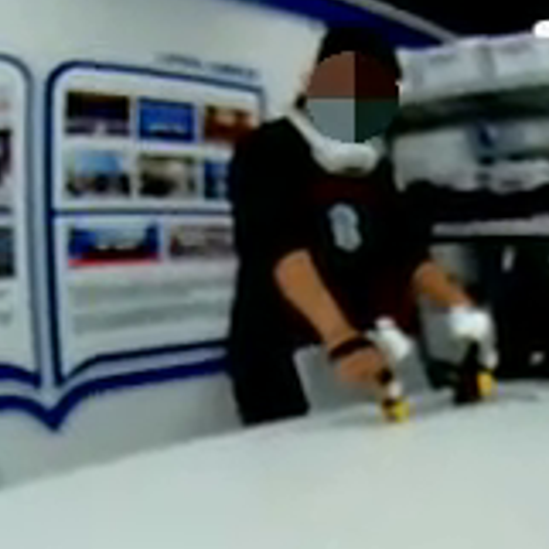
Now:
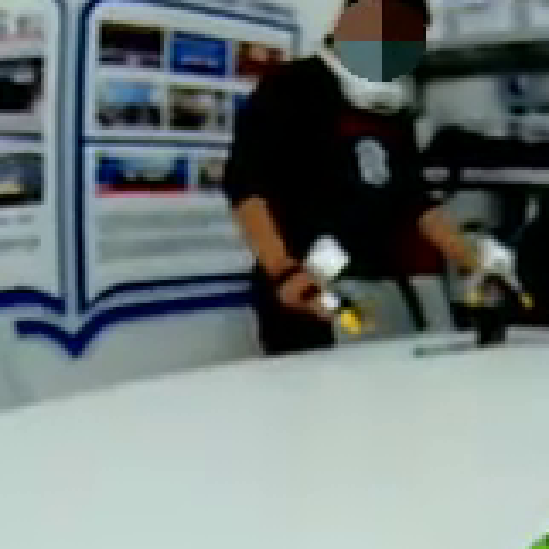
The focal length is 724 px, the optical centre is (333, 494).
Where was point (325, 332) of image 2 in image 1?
[300, 399]
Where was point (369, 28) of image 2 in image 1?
[342, 87]
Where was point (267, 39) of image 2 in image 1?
[233, 102]
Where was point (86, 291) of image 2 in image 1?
[62, 364]
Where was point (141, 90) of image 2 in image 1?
[110, 159]
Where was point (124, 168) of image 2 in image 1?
[95, 239]
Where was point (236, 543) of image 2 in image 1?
out of view
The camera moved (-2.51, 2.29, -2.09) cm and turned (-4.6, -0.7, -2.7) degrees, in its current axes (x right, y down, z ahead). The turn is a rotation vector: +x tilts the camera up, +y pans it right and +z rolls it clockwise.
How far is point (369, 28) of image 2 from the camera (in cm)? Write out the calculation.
In image 1: (342, 87)
Lens distortion: too large to triangulate
Depth by eye ≈ 138.3 cm
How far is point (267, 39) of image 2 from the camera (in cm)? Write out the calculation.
In image 1: (233, 102)
Lens distortion: too large to triangulate
Depth by eye ≈ 242.6 cm
